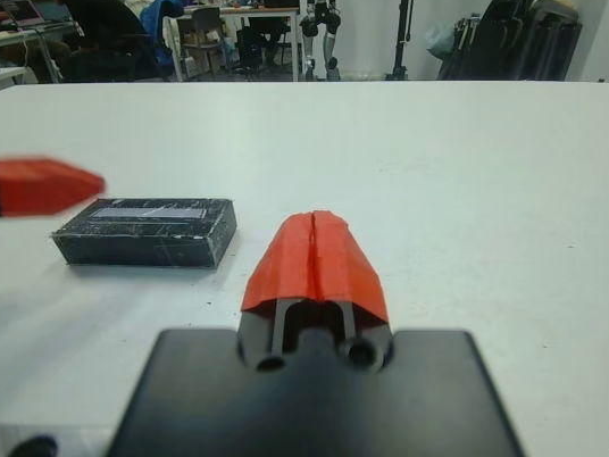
* **the person at (89, 8) range from camera:** 210.6 centimetres
* **pixel of the box:** (146, 242)
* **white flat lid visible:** NO
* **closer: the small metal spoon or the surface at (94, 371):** not in frame
